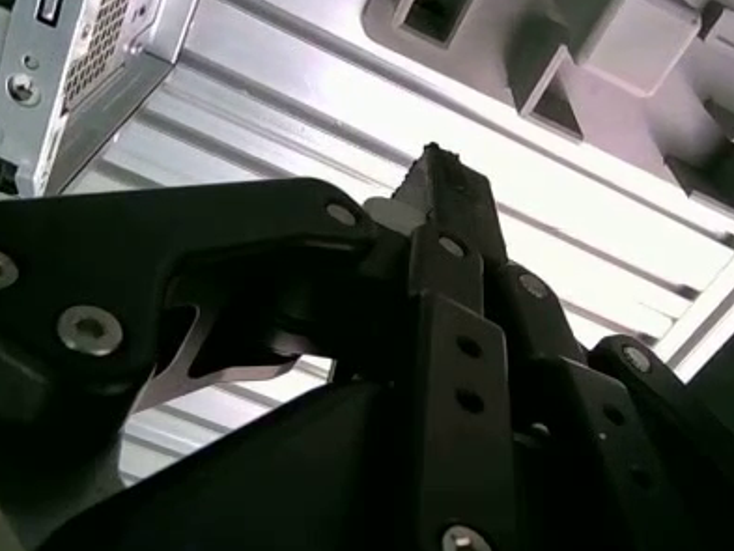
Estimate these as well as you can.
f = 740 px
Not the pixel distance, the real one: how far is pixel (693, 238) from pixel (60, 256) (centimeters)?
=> 39.3 cm
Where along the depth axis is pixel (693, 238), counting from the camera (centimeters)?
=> 40.9 cm
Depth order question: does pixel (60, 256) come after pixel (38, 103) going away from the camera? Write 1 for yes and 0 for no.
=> 0
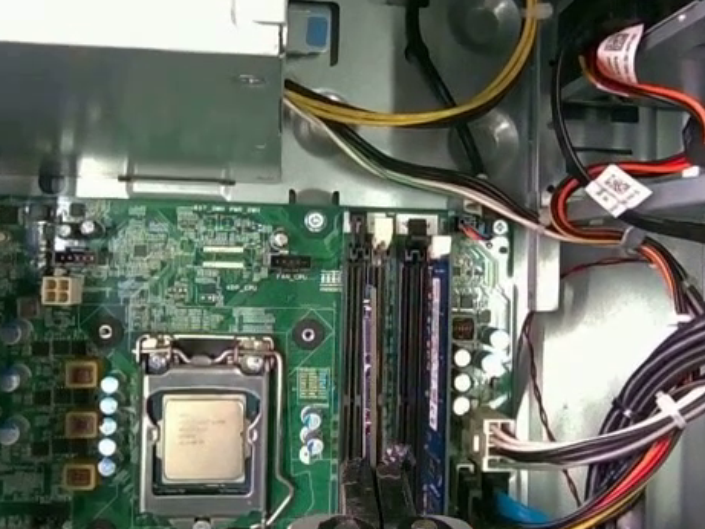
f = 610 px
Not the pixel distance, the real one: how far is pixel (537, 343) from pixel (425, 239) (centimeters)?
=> 7.4 cm
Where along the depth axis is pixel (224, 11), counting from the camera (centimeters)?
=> 8.9 cm
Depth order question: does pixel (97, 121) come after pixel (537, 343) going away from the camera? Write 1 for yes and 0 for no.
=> 0
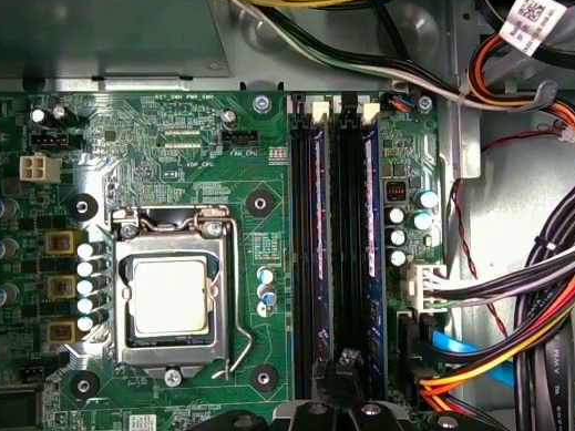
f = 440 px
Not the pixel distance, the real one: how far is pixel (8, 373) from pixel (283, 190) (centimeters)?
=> 13.9 cm
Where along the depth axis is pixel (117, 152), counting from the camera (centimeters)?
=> 19.2 cm
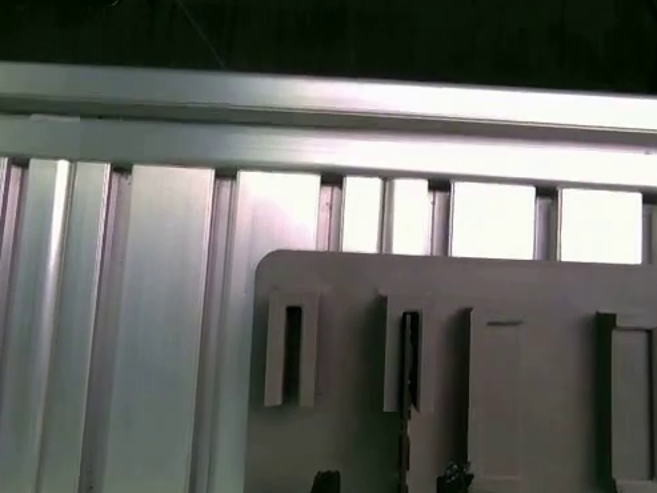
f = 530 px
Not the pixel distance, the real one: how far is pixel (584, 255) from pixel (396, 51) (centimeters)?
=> 92.0 cm
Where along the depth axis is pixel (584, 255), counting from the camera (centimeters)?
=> 18.9 cm
